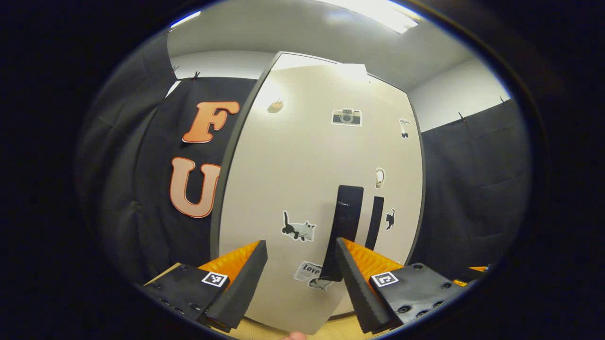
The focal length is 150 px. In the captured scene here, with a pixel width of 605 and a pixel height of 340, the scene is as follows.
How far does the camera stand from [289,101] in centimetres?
31.1

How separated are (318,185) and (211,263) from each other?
218 mm

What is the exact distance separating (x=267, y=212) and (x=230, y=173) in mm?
110

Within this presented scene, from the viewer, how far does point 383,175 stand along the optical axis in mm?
309

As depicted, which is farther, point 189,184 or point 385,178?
point 189,184

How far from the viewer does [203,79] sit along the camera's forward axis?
2.612 feet

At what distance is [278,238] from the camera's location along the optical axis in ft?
0.806

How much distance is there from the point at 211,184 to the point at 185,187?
0.165 m

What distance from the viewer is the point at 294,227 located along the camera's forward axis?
25.1 cm

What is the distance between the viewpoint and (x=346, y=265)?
0.331ft

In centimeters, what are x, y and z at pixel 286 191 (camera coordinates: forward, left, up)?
(26.4, 2.8, -3.8)

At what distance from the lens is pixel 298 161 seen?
0.909 feet

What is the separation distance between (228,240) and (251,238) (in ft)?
0.164

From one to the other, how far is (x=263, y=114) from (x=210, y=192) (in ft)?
1.927

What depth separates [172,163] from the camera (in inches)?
24.47

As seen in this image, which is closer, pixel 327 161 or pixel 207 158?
pixel 327 161

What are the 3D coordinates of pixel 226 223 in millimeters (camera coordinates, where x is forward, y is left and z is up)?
(244, 142, -108)

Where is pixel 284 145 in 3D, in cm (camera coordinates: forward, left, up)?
(28.5, 3.4, 6.1)

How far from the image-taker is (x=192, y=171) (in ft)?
2.141

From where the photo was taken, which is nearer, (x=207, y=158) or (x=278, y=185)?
(x=278, y=185)

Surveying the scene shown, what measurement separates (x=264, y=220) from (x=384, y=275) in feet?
0.727
